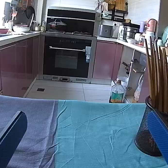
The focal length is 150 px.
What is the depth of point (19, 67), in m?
1.34
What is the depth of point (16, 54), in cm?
123.1
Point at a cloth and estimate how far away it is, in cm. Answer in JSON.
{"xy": [85, 167], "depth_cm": 18.3}
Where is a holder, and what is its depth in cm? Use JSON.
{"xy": [145, 136], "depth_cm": 23.1}
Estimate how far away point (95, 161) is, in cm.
19.6
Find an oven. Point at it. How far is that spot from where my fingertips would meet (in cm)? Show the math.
Where the fingertips would meet: pixel (86, 108), depth ≈ 13.1 cm
Oven: pixel (68, 57), depth ≈ 228.3 cm
Ahead = object depth - fingertip depth = 228.3 - 13.1 = 215.2 cm
Right of the fingertips ≈ -27.5 cm
Down from the fingertips ≈ -20.8 cm
Distance = sqrt(ahead^2 + right^2 + down^2) = sqrt(215.2^2 + (-27.5)^2 + (-20.8)^2) = 217.9 cm
